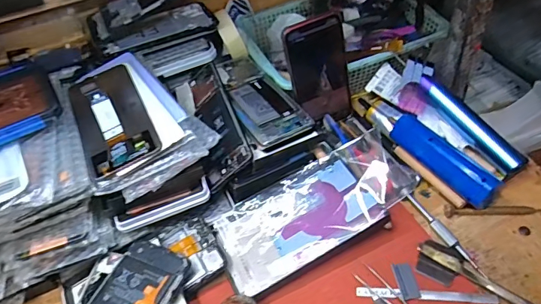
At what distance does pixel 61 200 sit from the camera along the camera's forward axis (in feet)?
1.233

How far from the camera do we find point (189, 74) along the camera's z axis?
558 mm

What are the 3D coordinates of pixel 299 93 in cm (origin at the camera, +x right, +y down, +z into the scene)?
(3.5, -7.1, 52.0)

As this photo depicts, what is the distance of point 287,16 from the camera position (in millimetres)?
646

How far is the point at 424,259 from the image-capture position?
0.422 metres

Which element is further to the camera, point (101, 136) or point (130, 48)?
point (130, 48)

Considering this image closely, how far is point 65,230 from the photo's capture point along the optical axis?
0.407 m

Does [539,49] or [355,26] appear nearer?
[355,26]

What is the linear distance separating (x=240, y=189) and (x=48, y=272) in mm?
204

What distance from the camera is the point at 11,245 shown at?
1.324 ft

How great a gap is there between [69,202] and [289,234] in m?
0.213

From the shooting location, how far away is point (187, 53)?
1.799 feet

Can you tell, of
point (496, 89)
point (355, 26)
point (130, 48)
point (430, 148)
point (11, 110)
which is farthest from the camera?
point (496, 89)

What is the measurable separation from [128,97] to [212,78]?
0.109 meters

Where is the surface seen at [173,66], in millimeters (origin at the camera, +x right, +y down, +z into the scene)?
(-122, -108, 538)

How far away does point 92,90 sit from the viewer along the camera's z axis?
17.20 inches

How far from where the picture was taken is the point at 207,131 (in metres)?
0.453

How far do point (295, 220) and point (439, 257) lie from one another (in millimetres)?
146

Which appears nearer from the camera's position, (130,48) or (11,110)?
(11,110)

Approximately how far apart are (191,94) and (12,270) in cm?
26.5

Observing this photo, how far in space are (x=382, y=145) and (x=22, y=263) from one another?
40.4cm

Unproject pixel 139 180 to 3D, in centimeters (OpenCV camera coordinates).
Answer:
(-12.4, 2.7, 40.8)

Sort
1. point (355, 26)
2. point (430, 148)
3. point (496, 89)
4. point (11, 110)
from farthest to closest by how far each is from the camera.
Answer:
point (496, 89) > point (355, 26) > point (430, 148) > point (11, 110)
